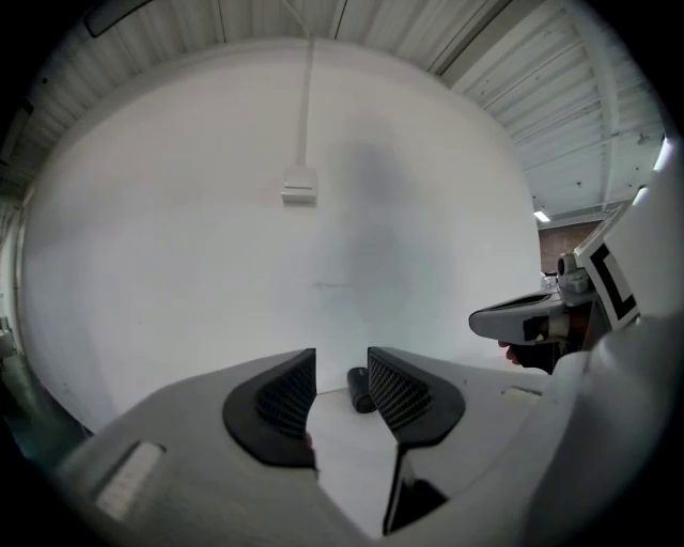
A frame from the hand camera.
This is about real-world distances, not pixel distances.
Q: How much is the distance from point column 235, row 272 to point column 199, row 312? Round it. Say it as you would aloud.
A: Fifteen centimetres.
Q: What is the distance between the camera and point column 391, row 344? Round it. Say it as you would aloud.
A: Forty-six centimetres.
Q: Estimate how far from the lens point column 476, row 213 is. Round it. Say it as you would aloud.
A: Fifty-eight centimetres.
Q: What's the camera's distance to point column 362, row 349? Round it. Say it as you would aloud.
A: Forty-four centimetres.
Q: Find the depth of point column 235, row 272. Round it. Say it as you would aloud.
A: Thirty-six centimetres.
Q: Is point column 199, row 312 set back farther from the camera than point column 289, row 145?
A: Nope.
Q: Check whether the distance from the camera to point column 221, row 169 is below 70 centimetres.
A: Yep.
